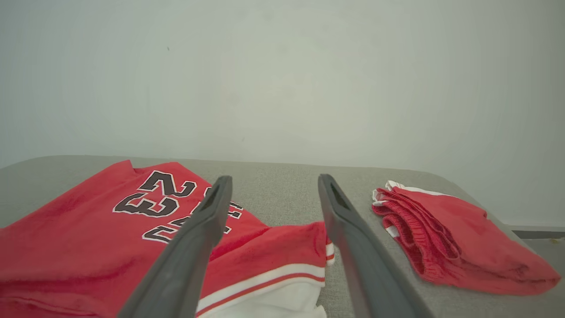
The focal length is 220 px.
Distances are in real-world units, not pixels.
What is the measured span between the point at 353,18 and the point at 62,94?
2.809 ft

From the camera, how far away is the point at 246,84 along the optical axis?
573mm

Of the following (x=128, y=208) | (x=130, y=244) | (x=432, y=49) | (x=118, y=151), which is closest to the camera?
(x=130, y=244)

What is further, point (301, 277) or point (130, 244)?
point (130, 244)

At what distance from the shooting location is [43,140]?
27.06 inches

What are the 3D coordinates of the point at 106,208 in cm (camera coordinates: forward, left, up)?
(27.0, 22.8, -4.5)

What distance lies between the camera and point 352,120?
0.59 m

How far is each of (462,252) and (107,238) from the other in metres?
0.37

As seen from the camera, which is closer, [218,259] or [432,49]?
[218,259]

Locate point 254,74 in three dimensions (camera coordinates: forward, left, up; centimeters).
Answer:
(56.1, 7.4, 26.2)

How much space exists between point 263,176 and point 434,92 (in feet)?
1.65

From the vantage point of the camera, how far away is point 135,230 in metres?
0.23

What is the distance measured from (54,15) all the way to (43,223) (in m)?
0.64

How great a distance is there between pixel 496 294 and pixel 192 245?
0.31 metres

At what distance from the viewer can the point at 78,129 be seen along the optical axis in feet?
2.17

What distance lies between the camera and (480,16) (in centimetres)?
46.8

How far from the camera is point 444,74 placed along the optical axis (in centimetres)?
52.6

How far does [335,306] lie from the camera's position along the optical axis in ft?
0.66

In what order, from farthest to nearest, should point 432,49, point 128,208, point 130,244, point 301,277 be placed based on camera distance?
point 432,49
point 128,208
point 130,244
point 301,277

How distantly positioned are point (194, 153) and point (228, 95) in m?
0.22

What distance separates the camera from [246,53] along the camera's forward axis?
1.778 ft

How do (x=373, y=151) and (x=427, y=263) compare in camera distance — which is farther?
(x=373, y=151)

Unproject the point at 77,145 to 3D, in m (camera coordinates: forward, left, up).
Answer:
(0.688, 0.685, 0.092)
